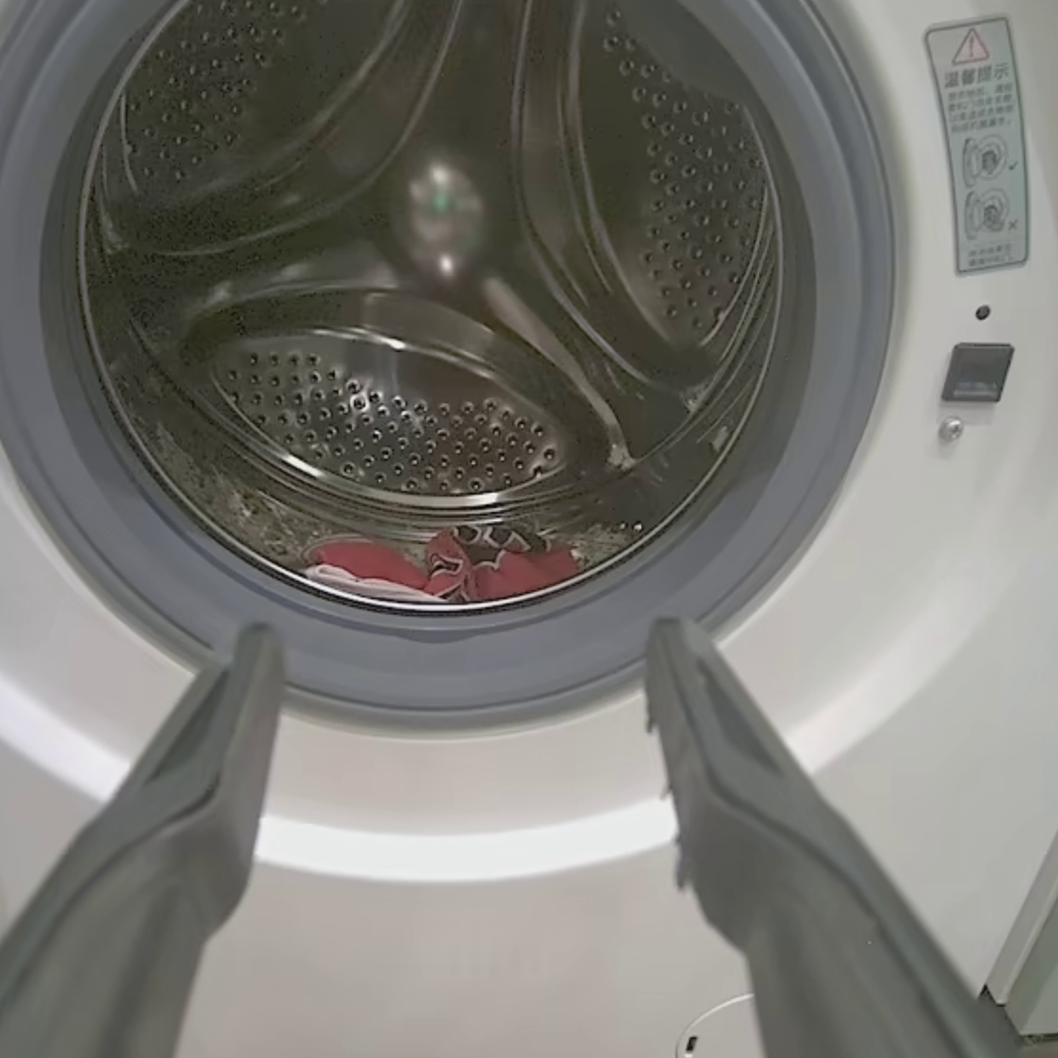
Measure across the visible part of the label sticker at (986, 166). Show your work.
True span ≈ 8.2 cm
Endpoints: (967, 22), (1000, 268)
Span in the image = sqrt((1000 - 967)^2 + (268 - 22)^2) = 248 px
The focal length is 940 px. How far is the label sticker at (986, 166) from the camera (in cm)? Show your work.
Depth = focal length * true span / span in the image = 940 * 8.2 / 248 = 31.1 cm
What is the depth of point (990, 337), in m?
0.341
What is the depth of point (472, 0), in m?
0.327
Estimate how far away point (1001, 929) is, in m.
0.483
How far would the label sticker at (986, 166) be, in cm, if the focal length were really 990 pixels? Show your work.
Depth = focal length * true span / span in the image = 990 * 8.2 / 248 = 32.7 cm
